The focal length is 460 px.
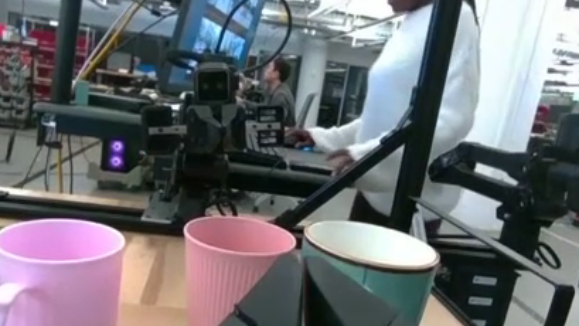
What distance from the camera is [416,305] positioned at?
0.329 meters

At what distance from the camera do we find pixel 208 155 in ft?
2.503

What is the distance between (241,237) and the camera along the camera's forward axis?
15.81 inches

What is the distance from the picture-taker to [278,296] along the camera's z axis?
8.0 cm

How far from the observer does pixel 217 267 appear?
0.320 meters

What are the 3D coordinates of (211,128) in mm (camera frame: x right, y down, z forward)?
(-124, -54, 720)

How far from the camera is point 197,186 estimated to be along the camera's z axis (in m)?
0.819

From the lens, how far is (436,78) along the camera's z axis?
0.956 metres

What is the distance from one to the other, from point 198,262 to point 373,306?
0.270 m

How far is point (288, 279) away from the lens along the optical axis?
3.47 inches

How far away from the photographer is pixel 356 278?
31.6 centimetres

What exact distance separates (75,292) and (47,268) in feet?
0.082

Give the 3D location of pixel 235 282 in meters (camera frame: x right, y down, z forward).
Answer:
(-0.038, 0.084, 0.316)

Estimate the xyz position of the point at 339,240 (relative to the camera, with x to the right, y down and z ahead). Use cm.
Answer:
(3.9, 6.2, 36.4)
